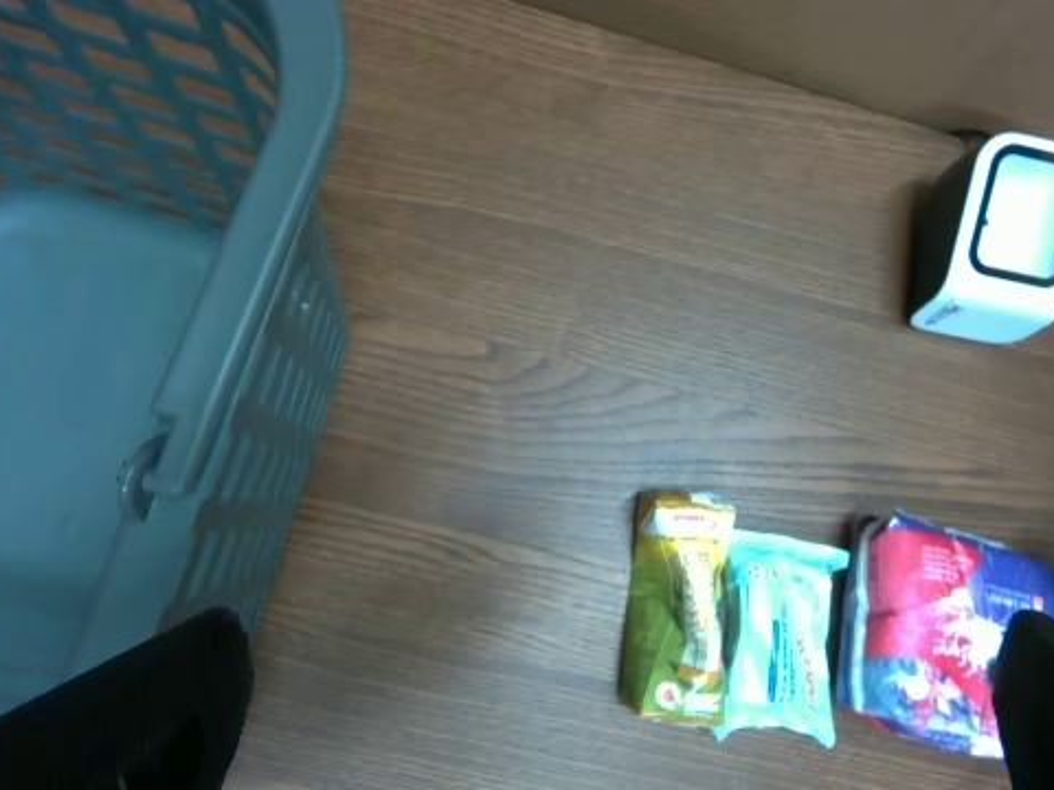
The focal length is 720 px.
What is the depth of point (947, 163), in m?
0.549
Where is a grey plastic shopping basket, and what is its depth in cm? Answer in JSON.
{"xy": [128, 308], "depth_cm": 42.5}
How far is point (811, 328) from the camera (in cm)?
50.9
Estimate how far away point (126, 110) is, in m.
0.306
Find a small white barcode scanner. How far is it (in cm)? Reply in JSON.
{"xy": [1006, 216], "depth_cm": 46.3}
